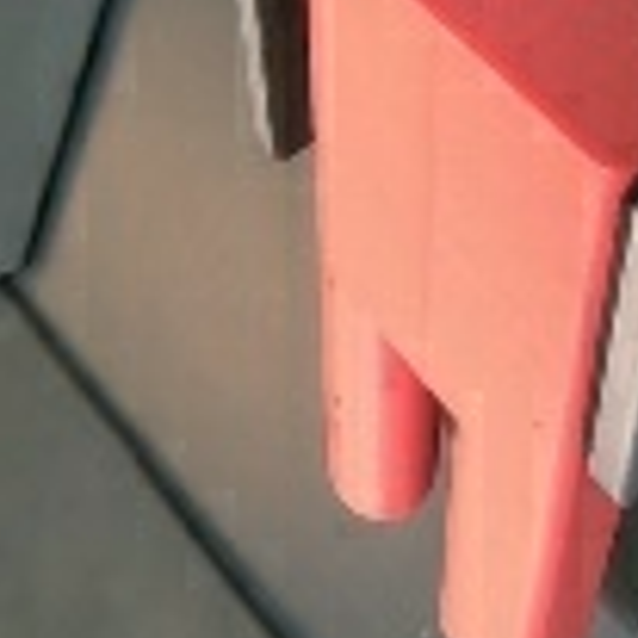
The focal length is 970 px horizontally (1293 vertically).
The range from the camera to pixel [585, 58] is 11.4cm.
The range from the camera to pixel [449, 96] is 12.3cm.
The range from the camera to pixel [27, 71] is 43.6cm.
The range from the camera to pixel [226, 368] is 41.8cm.
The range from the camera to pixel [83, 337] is 46.2cm.
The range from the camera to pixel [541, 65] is 11.4cm.
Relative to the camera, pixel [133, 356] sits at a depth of 44.6cm.
